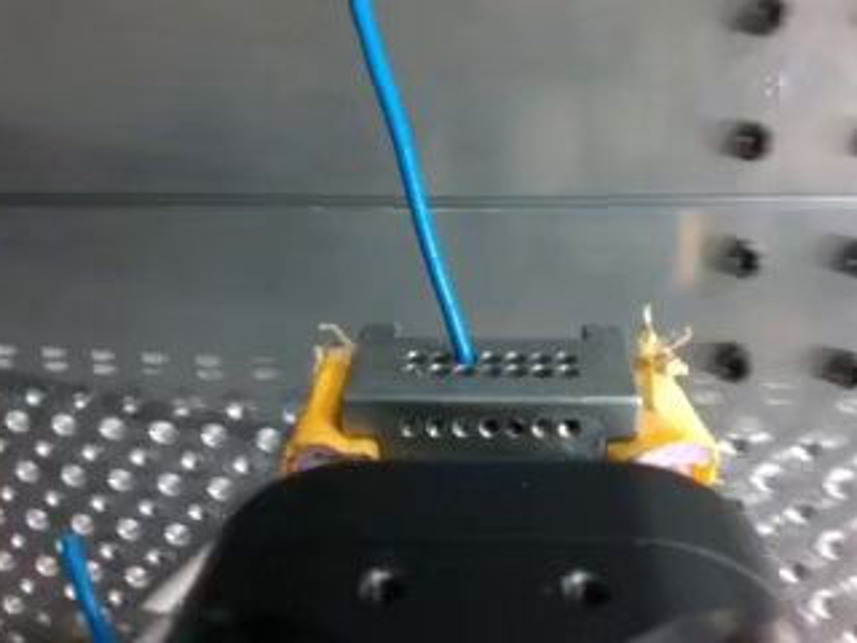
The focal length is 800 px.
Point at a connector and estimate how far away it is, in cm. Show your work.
Position in the image: (486, 384)
Edge pixels: (346, 391), (636, 391)
Apparent span = 636 − 346 = 290 px
Actual span ≈ 4.3 cm
Distance from the camera = focal length × actual span / apparent span = 800 × 4.3 / 290 = 11.9 cm
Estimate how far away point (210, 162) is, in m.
0.247
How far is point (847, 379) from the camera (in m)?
0.218
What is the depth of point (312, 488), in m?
0.084
